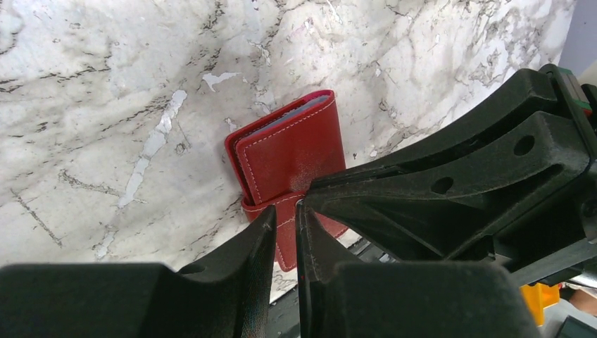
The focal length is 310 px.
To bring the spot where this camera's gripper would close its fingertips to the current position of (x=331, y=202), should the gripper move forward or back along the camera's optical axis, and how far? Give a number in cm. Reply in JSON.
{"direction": "forward", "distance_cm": 1.9}

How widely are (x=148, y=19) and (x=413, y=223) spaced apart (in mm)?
155

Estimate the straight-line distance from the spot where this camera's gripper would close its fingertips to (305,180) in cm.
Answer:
4.4

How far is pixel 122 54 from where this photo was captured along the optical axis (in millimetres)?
126

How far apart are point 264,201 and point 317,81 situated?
0.084 meters

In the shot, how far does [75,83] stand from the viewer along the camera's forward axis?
119mm

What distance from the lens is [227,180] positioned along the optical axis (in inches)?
7.01

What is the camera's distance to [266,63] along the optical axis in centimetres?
17.0

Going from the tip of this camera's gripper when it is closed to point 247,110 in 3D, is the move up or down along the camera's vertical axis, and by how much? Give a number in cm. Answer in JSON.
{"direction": "up", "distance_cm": 5.4}

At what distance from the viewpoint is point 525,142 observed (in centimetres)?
10.6

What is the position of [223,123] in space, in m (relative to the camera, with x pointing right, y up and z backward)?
(-0.042, 0.027, -0.165)

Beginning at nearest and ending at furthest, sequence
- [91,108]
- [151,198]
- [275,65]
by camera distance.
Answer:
[91,108], [151,198], [275,65]

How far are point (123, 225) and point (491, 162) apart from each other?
16.5 centimetres

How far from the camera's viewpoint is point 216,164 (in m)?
0.170

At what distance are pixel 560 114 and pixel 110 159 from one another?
183mm

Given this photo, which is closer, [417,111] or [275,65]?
[275,65]

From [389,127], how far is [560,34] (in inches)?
17.17

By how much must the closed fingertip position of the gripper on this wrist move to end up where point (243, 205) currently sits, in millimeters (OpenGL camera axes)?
(-27, -1, -32)

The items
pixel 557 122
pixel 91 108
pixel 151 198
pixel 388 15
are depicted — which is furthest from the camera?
pixel 388 15

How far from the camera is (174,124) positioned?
0.149 m

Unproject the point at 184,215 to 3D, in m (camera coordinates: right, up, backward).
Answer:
(-0.065, -0.023, -0.168)

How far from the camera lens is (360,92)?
0.226 m

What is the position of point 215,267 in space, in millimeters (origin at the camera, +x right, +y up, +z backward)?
(-21, -23, -74)

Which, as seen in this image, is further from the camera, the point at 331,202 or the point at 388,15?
the point at 388,15

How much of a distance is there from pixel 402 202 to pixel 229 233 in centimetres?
10.6

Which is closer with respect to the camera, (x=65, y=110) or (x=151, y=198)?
(x=65, y=110)

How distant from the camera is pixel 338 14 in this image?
19.0 cm
